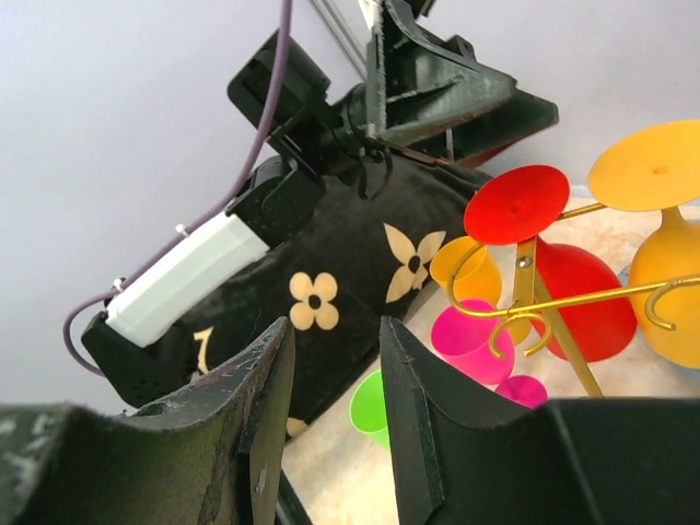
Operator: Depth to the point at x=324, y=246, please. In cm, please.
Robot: 75.1 centimetres
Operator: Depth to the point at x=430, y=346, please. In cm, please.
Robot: 72.9 centimetres
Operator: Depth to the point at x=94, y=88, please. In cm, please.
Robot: 71.1 centimetres
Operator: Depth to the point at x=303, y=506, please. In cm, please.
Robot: 66.0 centimetres
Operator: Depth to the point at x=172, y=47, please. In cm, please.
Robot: 75.1 centimetres
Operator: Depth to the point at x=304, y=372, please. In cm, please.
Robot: 75.0 centimetres
